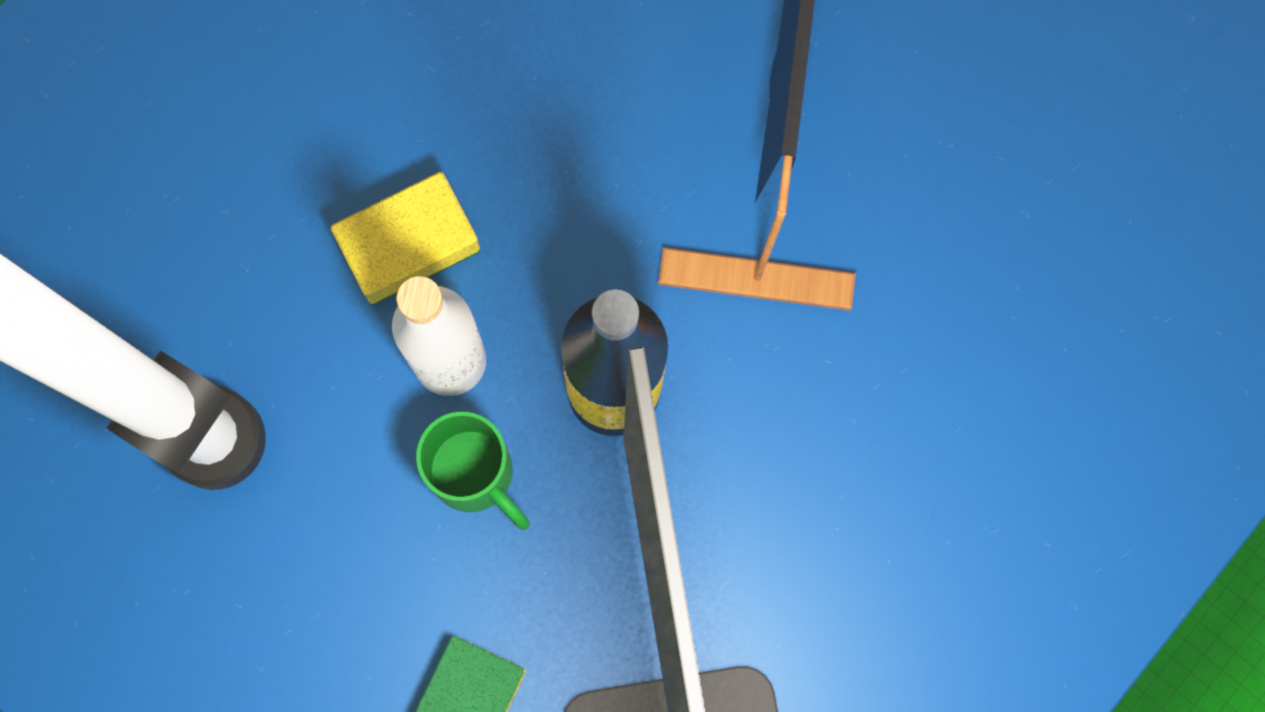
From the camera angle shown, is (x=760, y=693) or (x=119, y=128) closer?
(x=760, y=693)

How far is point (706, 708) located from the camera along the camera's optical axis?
1337 millimetres

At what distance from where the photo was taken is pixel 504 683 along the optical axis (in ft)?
4.308

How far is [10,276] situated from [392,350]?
561 mm

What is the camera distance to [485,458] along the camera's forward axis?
1.377m

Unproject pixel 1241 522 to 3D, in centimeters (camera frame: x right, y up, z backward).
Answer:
(49.4, -13.5, -138.0)

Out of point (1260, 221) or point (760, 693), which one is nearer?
point (760, 693)

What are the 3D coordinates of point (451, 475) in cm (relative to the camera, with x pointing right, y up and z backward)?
(-14.6, -9.7, -137.4)

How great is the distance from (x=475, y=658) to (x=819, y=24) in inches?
23.77

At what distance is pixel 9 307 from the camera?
0.852 metres

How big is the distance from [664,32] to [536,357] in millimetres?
302

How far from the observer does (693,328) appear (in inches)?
55.26

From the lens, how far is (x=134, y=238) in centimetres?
141.1

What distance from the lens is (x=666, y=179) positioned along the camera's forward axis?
4.681 feet

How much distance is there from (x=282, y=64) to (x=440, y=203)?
19.7 cm

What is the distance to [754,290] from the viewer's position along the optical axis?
139.8cm
